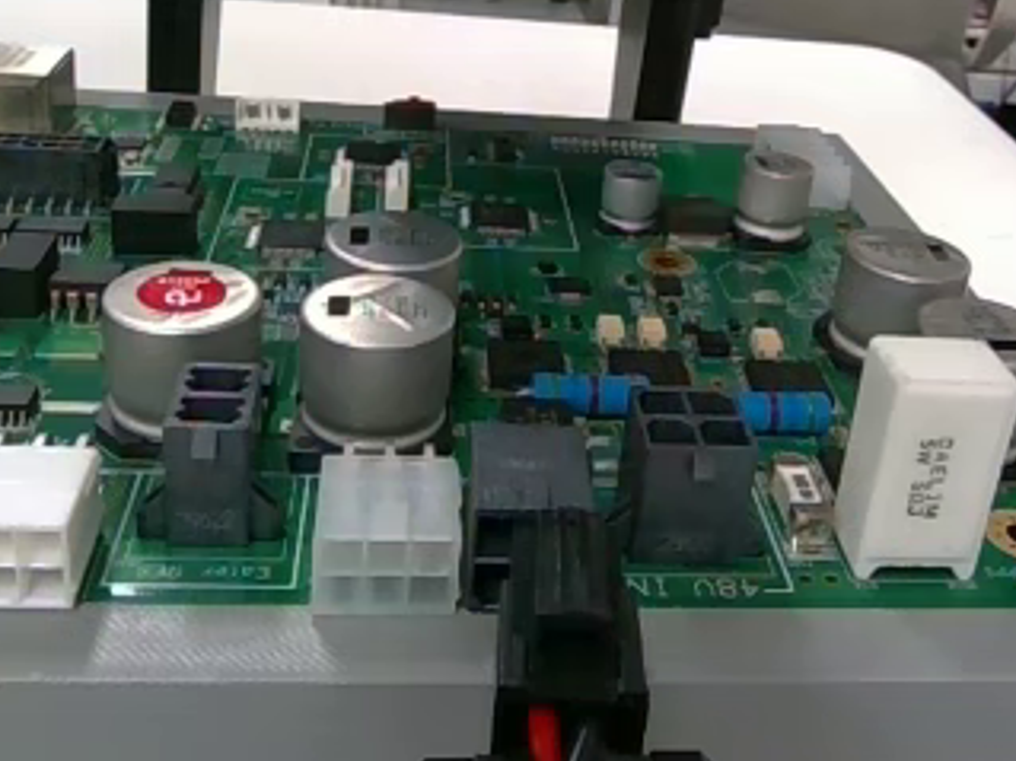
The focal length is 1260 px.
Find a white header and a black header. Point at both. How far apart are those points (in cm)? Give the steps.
White header: pixel (380, 530), depth ≈ 12.2 cm
Black header: pixel (530, 476), depth ≈ 13.1 cm
Offset in the image plane ≈ 1.5 cm
Depth offset = 13.1 - 12.2 = 0.9 cm
Straight-line distance = √(offset in the image plane² + depth offset²) = √(1.5² + 0.9²) = 1.7 cm
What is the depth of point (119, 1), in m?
0.805
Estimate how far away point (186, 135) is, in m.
0.235
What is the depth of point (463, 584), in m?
0.125
